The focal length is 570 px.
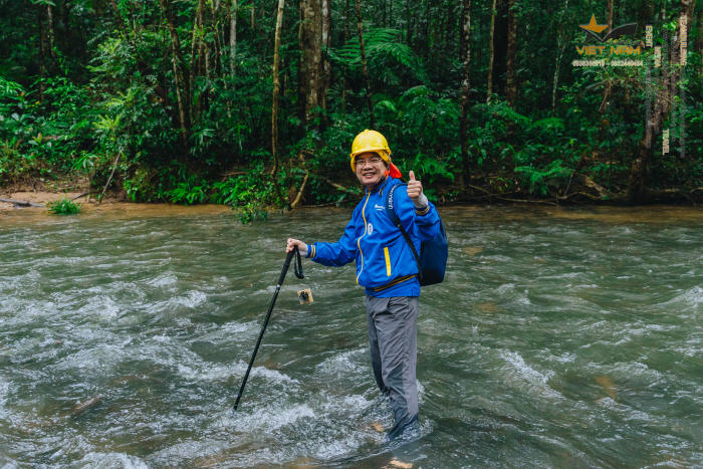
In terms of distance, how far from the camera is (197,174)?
16.1 meters

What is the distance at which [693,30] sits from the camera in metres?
17.6

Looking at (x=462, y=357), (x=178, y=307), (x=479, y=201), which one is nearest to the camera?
(x=462, y=357)

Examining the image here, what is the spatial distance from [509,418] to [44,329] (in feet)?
16.8

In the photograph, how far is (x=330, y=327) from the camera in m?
6.73

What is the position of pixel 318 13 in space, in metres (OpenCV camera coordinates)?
(-0.81, -5.45, 14.11)

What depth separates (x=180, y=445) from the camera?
4172 millimetres

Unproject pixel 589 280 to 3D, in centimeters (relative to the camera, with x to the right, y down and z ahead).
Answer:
(334, 65, 805)

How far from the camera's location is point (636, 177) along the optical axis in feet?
43.8

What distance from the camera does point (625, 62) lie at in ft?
41.0

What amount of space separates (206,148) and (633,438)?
13.8m

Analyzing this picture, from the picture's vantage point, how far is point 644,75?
1255cm

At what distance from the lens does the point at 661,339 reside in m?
5.90

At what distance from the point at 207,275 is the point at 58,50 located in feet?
55.9

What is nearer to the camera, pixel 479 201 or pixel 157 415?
pixel 157 415

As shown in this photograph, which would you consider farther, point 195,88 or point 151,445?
point 195,88

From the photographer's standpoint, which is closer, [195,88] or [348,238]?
[348,238]

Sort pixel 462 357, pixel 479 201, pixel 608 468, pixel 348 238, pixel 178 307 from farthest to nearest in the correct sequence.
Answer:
pixel 479 201
pixel 178 307
pixel 462 357
pixel 348 238
pixel 608 468

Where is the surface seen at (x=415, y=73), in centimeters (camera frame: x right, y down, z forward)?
(183, -462, 1645)

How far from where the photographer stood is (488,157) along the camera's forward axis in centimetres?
1530

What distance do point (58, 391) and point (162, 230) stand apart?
7.46 meters

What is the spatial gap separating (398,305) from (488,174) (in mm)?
11595

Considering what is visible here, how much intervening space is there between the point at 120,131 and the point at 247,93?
3.58 m
